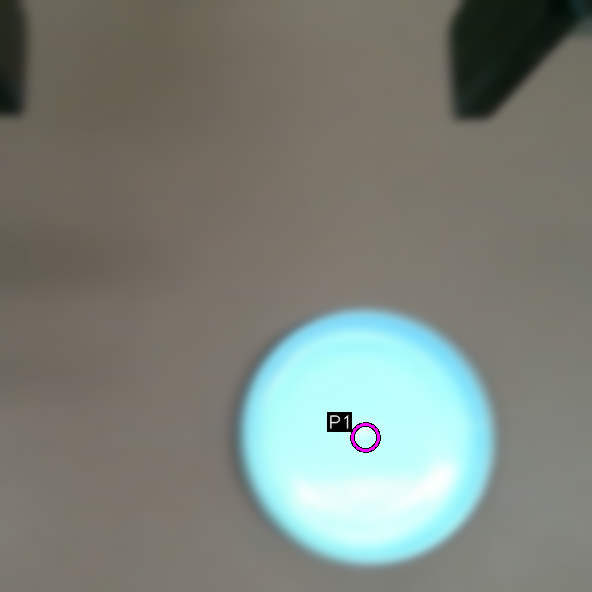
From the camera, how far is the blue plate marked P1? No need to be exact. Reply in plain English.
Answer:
Its depth is about 0.55 meters.
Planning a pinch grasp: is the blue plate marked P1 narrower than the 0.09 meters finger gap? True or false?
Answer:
False
